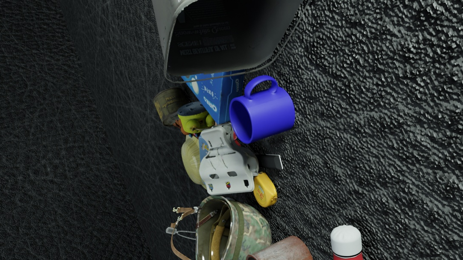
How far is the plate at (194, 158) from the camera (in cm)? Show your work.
Opposite edges: (188, 135), (196, 183)
Actual span ~ 14.6 cm
Span in pixels = sqrt((196 - 188)**2 + (183 - 135)**2) = 49 px
Focal length ~ 390 px
Depth = focal length * actual span / span in pixels = 390 * 14.6 / 49 = 116.2 cm
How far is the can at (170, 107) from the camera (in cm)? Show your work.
Opposite edges: (158, 93), (173, 124)
Actual span ~ 9.7 cm
Span in pixels = sqrt((173 - 158)**2 + (124 - 93)**2) = 34 px
Depth = focal length * actual span / span in pixels = 390 * 9.7 / 34 = 111.3 cm
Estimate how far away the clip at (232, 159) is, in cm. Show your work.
Opposite edges: (228, 123), (228, 194)
Actual span ~ 14.8 cm
Span in pixels = 194 - 123 = 71 px
Depth = focal length * actual span / span in pixels = 390 * 14.8 / 71 = 81.3 cm
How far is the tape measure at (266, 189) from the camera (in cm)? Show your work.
Opposite edges: (258, 174), (273, 204)
Actual span ~ 7.0 cm
Span in pixels = sqrt((273 - 258)**2 + (204 - 174)**2) = 34 px
Depth = focal length * actual span / span in pixels = 390 * 7.0 / 34 = 80.3 cm
